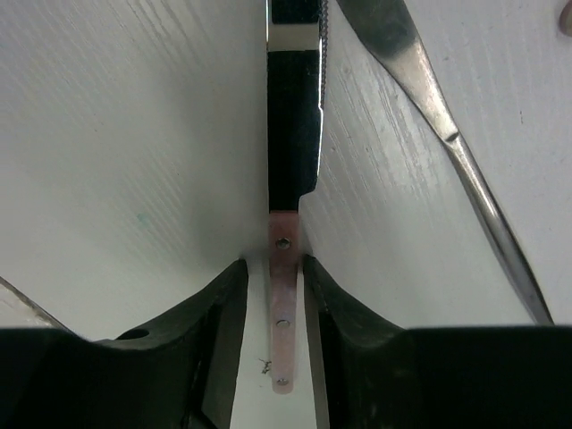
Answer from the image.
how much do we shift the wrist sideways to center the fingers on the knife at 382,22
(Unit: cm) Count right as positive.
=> 3.2
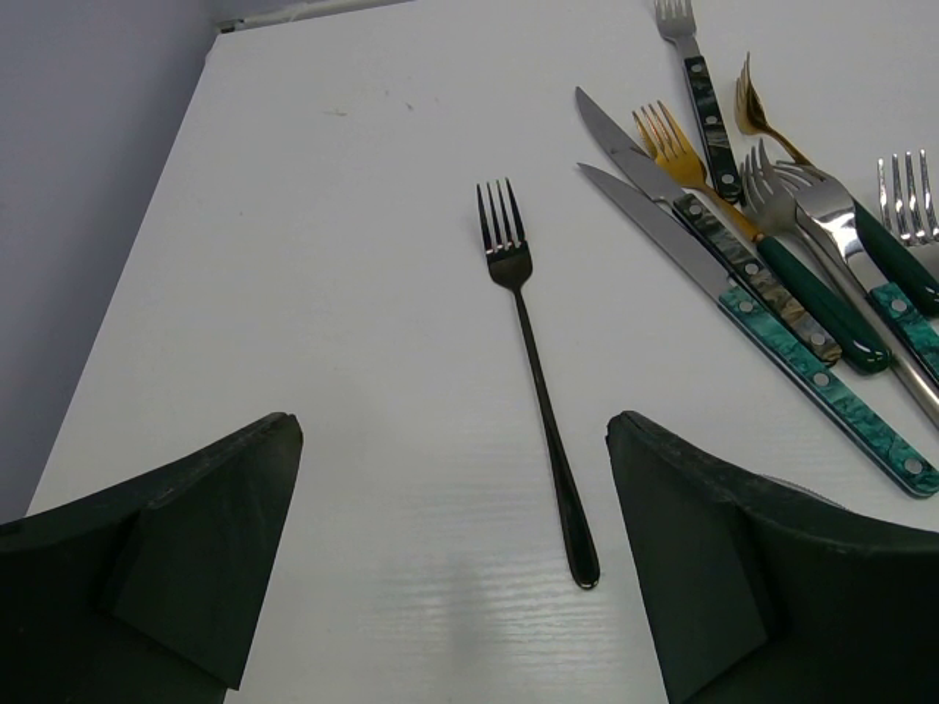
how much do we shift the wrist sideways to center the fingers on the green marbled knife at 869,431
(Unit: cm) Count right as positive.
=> 16.5
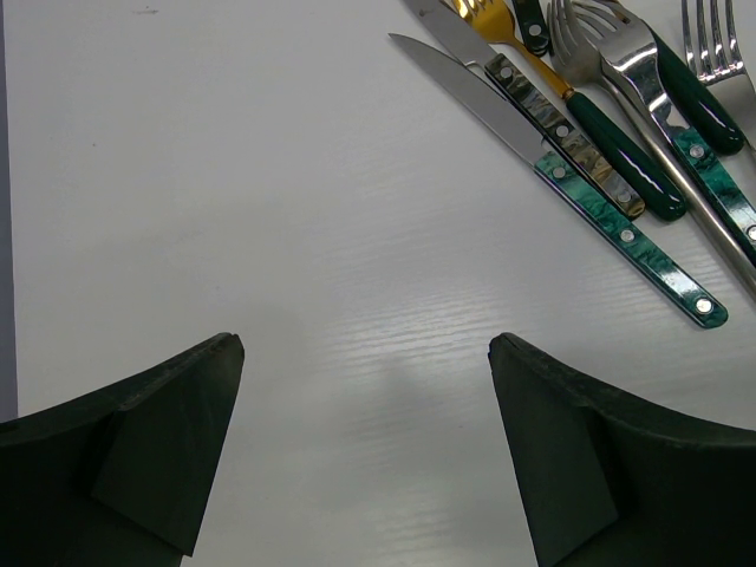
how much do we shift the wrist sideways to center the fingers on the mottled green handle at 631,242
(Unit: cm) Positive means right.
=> 12.7
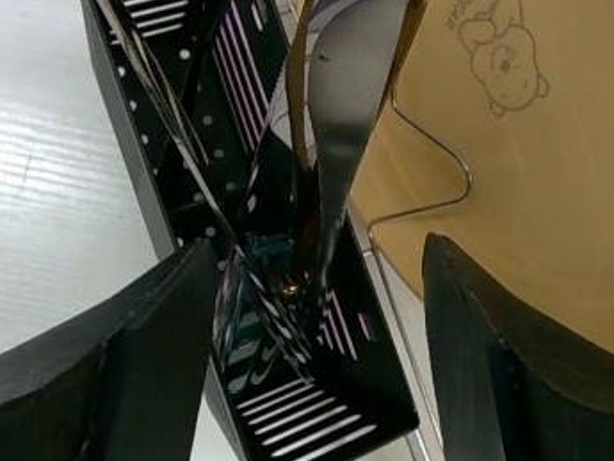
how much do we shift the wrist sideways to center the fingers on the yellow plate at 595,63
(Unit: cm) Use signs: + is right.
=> 7.6
